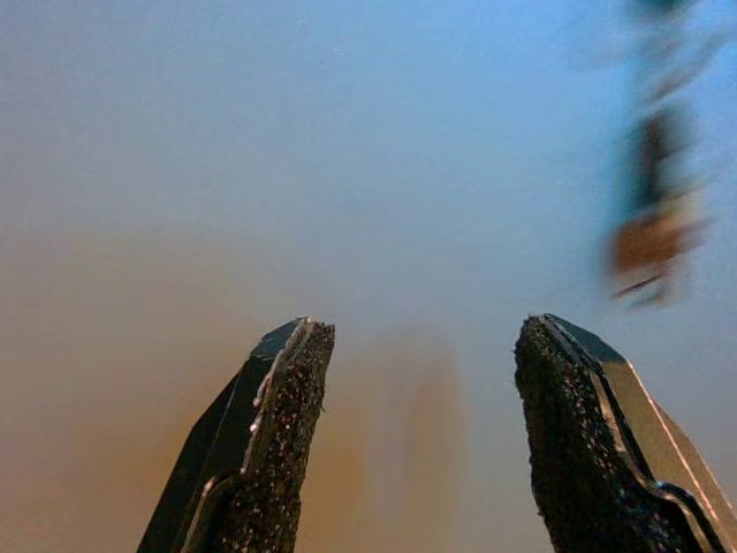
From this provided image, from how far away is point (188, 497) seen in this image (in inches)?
2.55

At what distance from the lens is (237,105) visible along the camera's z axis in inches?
5.70

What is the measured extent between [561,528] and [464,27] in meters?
0.14

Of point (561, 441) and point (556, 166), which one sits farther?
point (556, 166)

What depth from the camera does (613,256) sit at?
16.5 centimetres

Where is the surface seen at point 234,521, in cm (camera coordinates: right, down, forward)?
(-2.0, 3.5, 6.6)

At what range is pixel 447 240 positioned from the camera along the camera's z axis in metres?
0.16

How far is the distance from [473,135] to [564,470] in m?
0.11

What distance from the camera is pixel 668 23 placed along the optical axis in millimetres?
145

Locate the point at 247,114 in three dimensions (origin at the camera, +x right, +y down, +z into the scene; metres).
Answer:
(-0.039, -0.050, 0.146)

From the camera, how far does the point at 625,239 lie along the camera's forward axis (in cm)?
16.3

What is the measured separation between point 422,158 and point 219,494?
0.12 m

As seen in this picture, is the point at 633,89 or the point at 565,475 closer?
the point at 565,475

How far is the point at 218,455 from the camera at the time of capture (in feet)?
0.23

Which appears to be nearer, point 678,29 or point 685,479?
point 685,479

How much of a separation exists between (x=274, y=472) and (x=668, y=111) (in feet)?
0.53

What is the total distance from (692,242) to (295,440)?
154mm

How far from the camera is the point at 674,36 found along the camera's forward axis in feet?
0.48

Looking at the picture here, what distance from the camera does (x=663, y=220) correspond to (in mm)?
162

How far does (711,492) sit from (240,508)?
0.215 feet

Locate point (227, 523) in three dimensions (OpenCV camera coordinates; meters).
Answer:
(-0.020, 0.035, 0.065)
